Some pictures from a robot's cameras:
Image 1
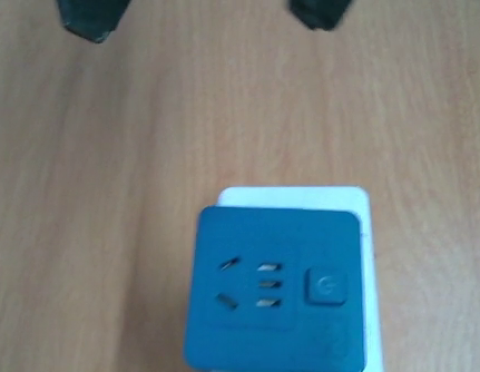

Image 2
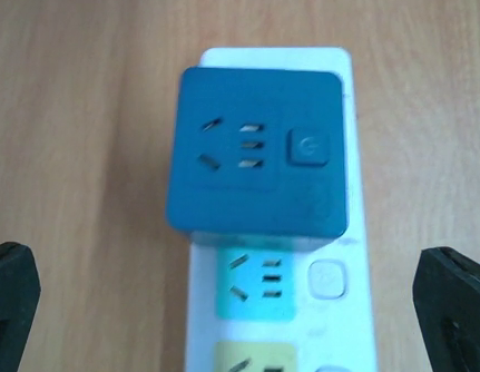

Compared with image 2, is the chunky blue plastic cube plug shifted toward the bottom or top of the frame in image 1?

Bottom.

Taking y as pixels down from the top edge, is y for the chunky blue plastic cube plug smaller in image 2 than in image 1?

Yes.

